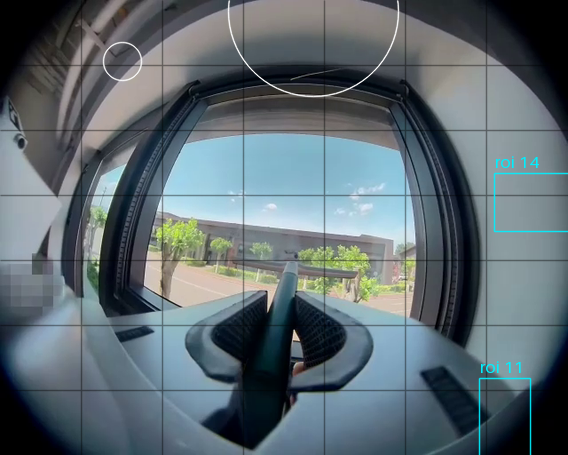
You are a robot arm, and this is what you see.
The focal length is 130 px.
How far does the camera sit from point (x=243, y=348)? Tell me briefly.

Approximately 2.7 inches.

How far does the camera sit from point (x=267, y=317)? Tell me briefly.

3.7 inches from the camera.

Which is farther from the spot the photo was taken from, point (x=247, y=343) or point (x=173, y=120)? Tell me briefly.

Probably point (x=173, y=120).

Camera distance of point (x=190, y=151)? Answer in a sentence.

The camera is 17.7 inches from point (x=190, y=151).

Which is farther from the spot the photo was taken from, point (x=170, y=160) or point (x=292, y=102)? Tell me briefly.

point (x=292, y=102)

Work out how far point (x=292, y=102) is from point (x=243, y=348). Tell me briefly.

27.2 inches or so.

